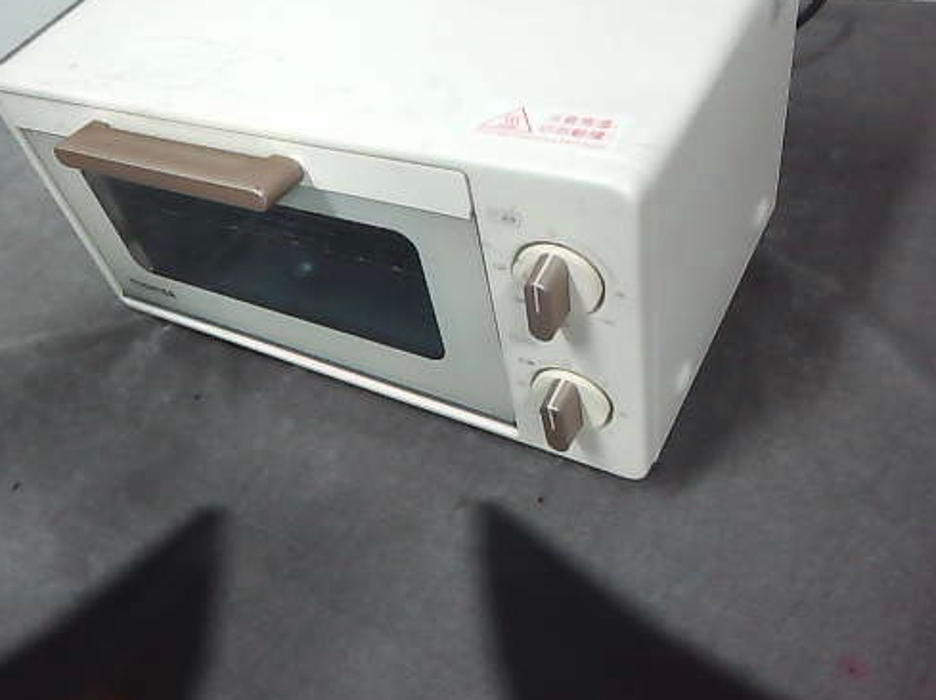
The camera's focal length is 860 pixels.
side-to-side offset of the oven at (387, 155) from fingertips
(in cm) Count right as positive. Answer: 1.6
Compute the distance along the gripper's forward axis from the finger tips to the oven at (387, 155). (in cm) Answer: 23.3
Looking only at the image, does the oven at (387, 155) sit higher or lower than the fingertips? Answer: higher
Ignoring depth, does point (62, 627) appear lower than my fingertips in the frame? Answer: yes
